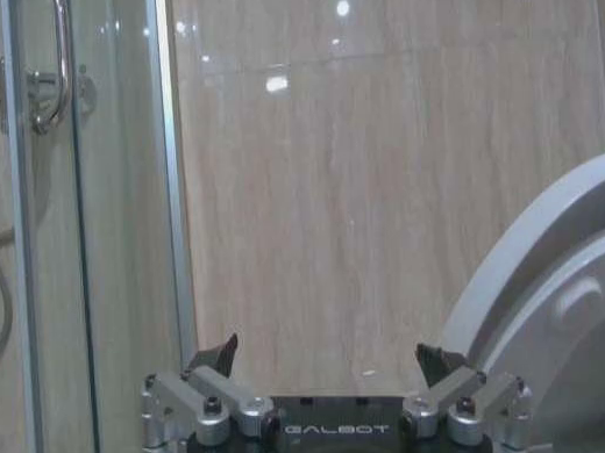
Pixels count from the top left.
(1) Point (318, 21) and point (51, 120): which is further from the camera?
Solution: point (318, 21)
(2) Point (130, 34) — depth?
Solution: 786 millimeters
(3) Estimate depth: point (159, 263).
Solution: 817 millimeters
(4) Please report the distance between the lens and point (511, 145).
Solution: 930 millimeters
(5) Report the depth value at point (62, 193).
Solution: 502 millimeters
(6) How far away from the viewer does point (146, 286) sit?
Solution: 733 millimeters
